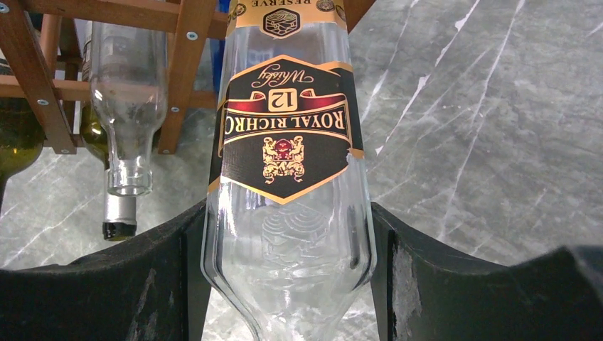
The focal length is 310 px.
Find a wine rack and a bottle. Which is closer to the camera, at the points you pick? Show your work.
Wine rack: at (187, 18), depth: about 20.5 cm
Bottle: at (289, 253), depth: about 10.6 cm
Depths: 10.6 < 20.5
Answer: bottle
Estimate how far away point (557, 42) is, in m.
0.28
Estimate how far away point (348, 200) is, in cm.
11.5
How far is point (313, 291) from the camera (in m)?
0.11
